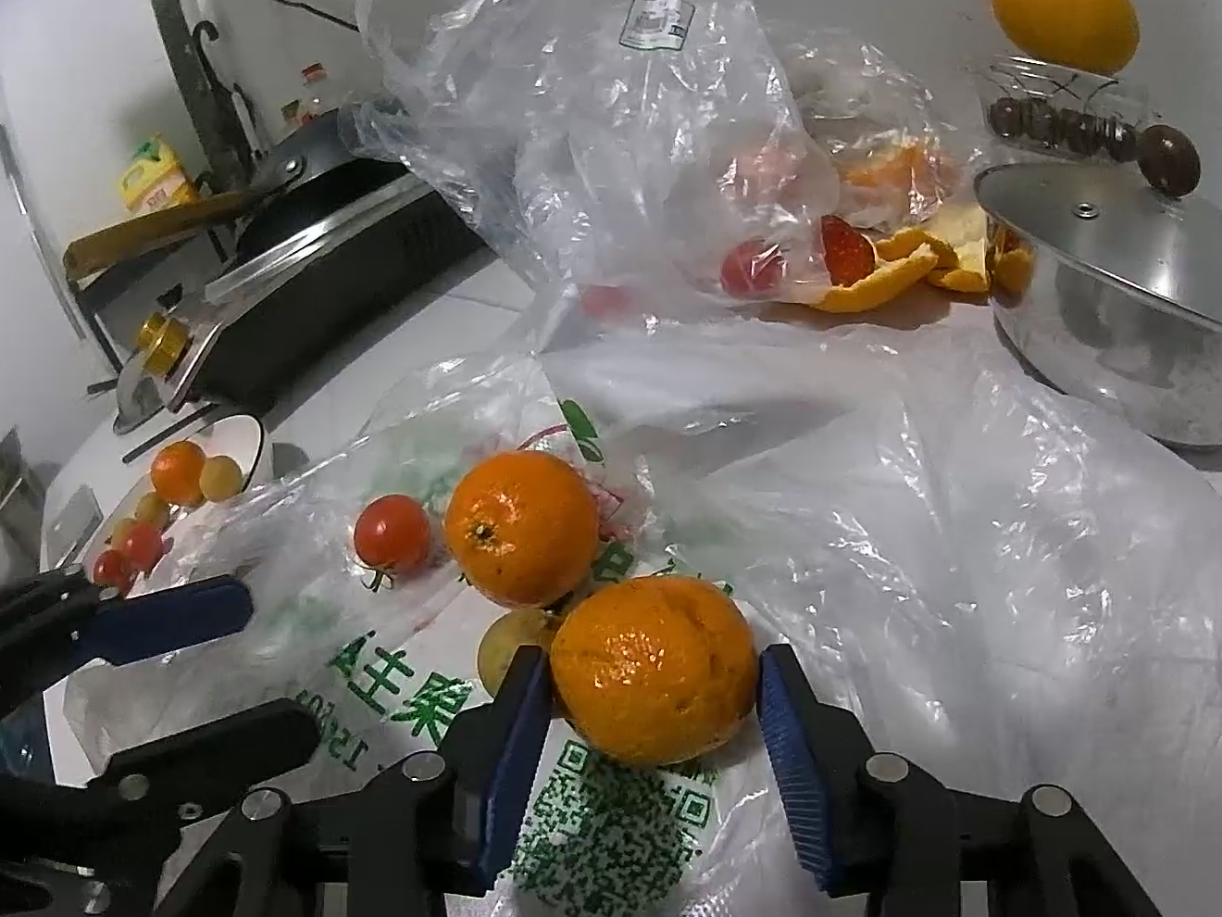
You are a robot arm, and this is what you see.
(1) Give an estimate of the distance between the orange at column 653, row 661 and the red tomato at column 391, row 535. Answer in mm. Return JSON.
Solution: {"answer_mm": 115}
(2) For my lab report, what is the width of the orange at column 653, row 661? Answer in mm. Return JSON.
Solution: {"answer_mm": 40}
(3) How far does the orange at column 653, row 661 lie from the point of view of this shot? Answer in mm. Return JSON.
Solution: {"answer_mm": 104}
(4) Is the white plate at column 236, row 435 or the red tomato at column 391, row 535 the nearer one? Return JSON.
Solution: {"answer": "red tomato"}
